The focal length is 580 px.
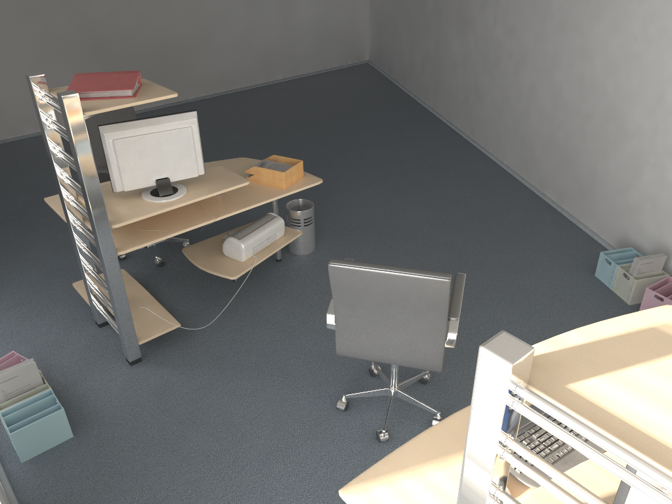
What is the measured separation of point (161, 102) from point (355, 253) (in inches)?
179

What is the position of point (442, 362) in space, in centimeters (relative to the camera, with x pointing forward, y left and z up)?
(254, -46, -48)

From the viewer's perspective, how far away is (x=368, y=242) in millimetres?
4551

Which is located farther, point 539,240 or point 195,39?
point 195,39

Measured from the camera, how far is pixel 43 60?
658cm

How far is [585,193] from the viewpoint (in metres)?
4.64

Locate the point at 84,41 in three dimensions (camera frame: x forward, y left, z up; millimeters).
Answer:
(6782, 2925, 2459)

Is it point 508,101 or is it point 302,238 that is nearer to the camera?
point 302,238

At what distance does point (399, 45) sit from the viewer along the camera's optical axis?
8.28 meters

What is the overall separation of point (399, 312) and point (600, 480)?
101cm

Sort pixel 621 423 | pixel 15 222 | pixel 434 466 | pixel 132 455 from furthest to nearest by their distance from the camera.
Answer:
pixel 15 222 → pixel 132 455 → pixel 434 466 → pixel 621 423

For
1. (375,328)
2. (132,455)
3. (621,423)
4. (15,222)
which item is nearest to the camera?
(621,423)

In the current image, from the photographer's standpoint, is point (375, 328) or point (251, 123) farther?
point (251, 123)

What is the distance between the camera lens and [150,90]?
9.69ft

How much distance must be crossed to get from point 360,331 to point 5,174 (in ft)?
15.9

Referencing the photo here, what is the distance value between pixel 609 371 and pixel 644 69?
342 cm

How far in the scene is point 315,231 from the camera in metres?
4.72

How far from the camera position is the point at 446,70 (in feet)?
22.5

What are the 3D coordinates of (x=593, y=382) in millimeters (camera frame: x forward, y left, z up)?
(1114, -493, -251)

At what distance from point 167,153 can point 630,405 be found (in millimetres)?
2699

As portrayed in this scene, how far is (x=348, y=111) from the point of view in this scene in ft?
24.4

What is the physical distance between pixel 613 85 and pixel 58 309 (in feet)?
13.6

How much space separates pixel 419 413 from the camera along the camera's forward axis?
3014 millimetres
